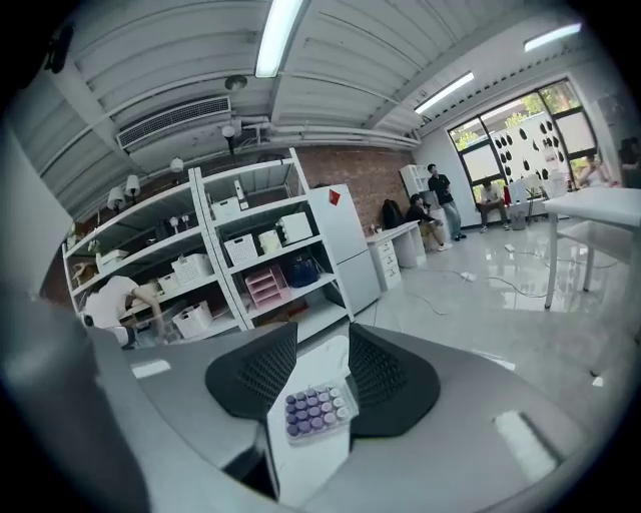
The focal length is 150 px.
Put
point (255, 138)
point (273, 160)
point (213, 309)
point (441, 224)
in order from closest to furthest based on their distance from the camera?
point (273, 160) < point (213, 309) < point (255, 138) < point (441, 224)

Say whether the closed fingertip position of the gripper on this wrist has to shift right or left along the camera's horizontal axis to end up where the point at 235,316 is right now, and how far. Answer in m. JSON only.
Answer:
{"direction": "left", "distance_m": 0.721}

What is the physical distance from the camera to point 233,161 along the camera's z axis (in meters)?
1.747

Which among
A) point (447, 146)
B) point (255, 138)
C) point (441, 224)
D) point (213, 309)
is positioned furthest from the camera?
point (447, 146)

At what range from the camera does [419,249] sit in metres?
2.427

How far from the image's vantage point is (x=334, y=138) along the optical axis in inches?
85.45

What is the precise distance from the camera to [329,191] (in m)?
1.635

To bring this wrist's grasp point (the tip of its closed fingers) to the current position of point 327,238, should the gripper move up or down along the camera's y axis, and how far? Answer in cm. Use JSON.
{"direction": "up", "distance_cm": 19.8}

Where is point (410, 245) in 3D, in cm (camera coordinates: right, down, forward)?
(150.2, -12.4, 234.9)

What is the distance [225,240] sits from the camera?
156.6 cm

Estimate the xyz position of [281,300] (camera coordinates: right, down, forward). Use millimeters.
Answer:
(-348, 415, 1288)

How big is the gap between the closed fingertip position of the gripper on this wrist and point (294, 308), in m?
1.894

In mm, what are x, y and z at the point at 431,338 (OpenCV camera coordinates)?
(869, 671, 951)

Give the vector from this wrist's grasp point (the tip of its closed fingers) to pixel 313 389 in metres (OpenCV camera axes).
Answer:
(-0.007, 0.215, 0.133)

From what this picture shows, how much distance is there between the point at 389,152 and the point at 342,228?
2.892 m

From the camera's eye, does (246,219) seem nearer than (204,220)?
No

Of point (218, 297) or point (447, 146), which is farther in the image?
point (447, 146)

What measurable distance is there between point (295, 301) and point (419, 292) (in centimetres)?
154.5

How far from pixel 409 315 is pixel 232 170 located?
2.206 m

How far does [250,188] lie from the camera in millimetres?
1699

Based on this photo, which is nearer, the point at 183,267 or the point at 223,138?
the point at 183,267

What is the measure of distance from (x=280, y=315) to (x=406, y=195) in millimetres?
3537

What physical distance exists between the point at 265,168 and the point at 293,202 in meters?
0.471

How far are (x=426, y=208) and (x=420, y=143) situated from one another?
1.974 m

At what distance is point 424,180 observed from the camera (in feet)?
10.001

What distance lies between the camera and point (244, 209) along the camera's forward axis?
1268 millimetres

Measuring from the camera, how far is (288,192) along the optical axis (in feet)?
6.634
